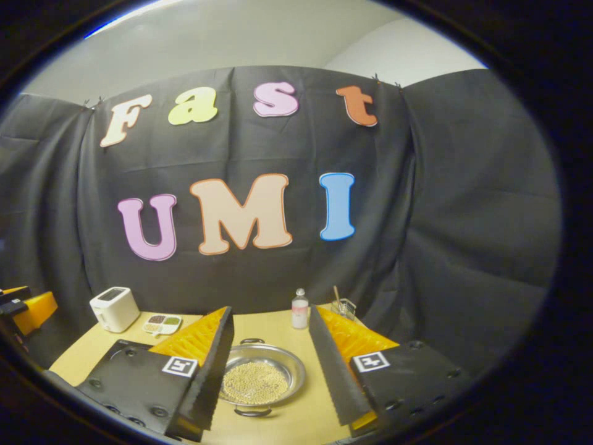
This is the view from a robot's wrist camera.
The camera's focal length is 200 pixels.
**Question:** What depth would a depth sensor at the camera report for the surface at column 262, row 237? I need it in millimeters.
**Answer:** Around 757 millimeters.

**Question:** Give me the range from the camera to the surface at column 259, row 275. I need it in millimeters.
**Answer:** I'd estimate 779 millimeters.

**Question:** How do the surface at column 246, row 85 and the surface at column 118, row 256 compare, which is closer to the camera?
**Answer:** The surface at column 118, row 256 is closer to the camera.

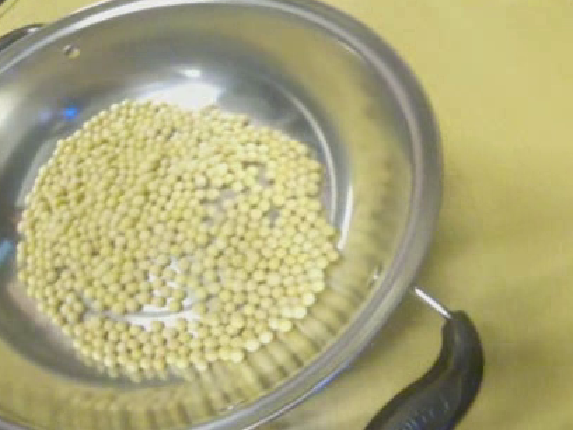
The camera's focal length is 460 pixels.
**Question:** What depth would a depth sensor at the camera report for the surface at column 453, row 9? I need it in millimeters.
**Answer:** Around 356 millimeters.

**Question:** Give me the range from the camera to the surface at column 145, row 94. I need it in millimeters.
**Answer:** I'd estimate 275 millimeters.

